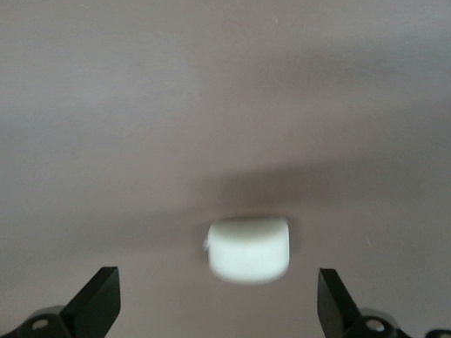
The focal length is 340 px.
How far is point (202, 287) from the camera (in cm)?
28.8
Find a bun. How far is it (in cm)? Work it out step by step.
Position in the image: (250, 249)
Edges: (207, 252), (289, 249)
Span in the image = √((289 - 207)² + (252 - 249)²) = 82 px
Real span ≈ 6.0 cm
Distance = focal length × real span / span in the image = 340 × 6.0 / 82 = 24.9 cm
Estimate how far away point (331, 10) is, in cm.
24.0
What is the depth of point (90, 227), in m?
0.277
